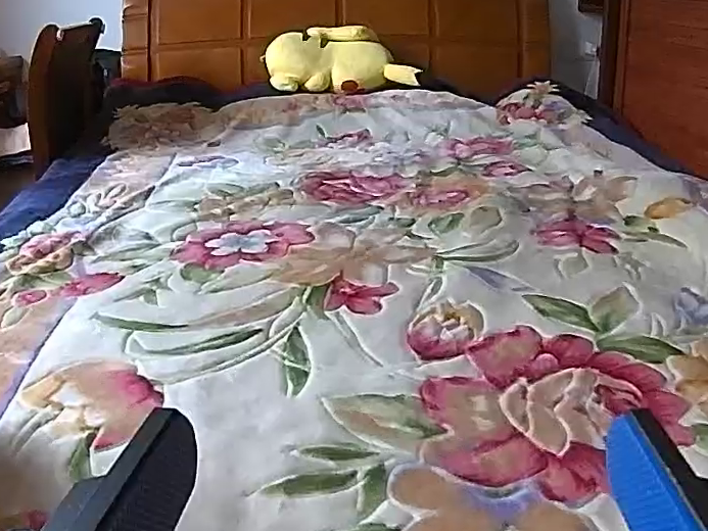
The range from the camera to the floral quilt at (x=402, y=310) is seventy-one centimetres.
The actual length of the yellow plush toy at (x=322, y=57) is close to thirty-six centimetres.
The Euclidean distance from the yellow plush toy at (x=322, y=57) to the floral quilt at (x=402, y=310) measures one hundred nineteen centimetres.
